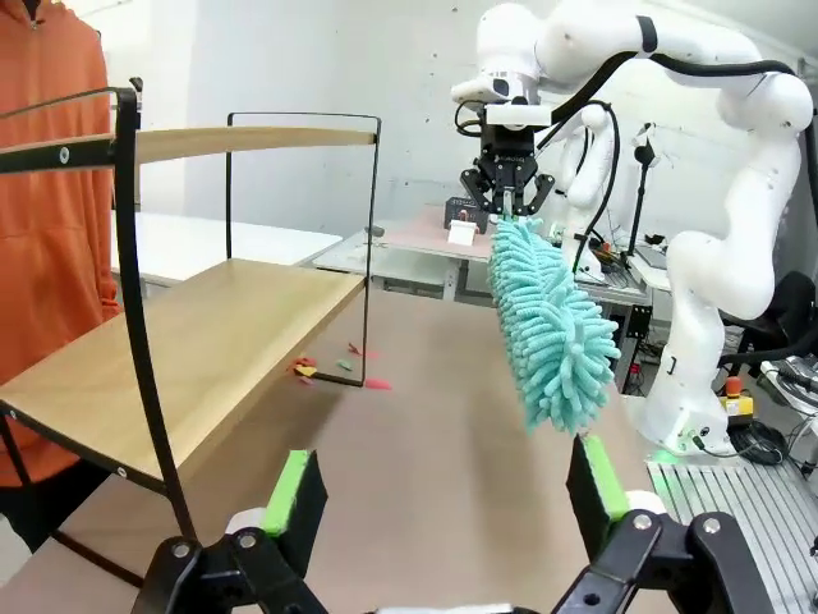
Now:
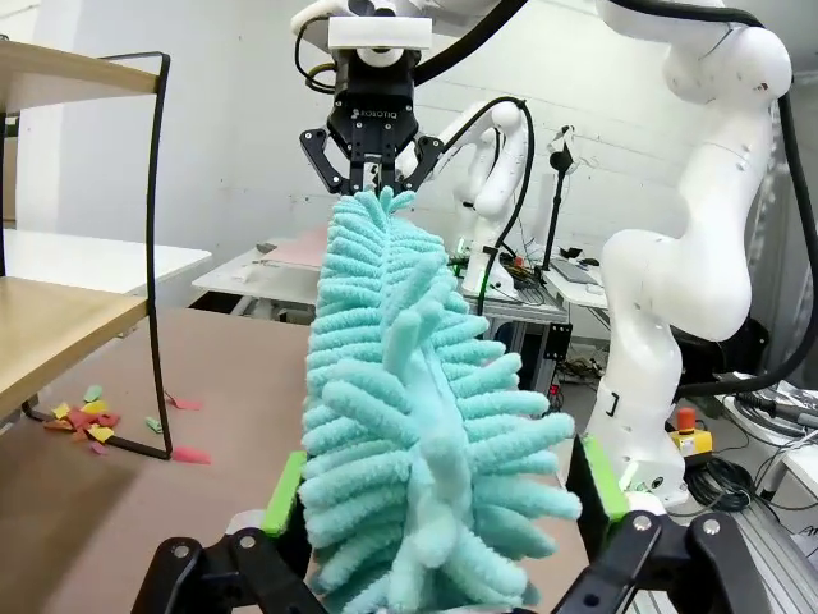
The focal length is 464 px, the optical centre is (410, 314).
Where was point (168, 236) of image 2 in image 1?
[283, 216]
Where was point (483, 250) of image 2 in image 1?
[574, 236]
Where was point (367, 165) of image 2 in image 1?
[506, 194]
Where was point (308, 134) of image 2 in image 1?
[466, 173]
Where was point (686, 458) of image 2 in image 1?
[731, 417]
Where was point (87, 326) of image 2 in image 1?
[338, 293]
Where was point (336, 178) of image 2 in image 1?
[486, 202]
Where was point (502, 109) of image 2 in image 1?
[591, 111]
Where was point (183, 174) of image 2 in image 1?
[291, 160]
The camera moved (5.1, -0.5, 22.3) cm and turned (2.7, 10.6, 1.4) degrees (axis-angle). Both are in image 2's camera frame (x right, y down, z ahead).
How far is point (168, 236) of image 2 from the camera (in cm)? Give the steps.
Same point in image 1: (283, 216)
Lens distortion: too large to triangulate
Estimated depth ≈ 239.7 cm
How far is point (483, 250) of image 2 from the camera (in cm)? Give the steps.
Same point in image 1: (574, 236)
Lens distortion: too large to triangulate
Estimated depth ≈ 171.8 cm
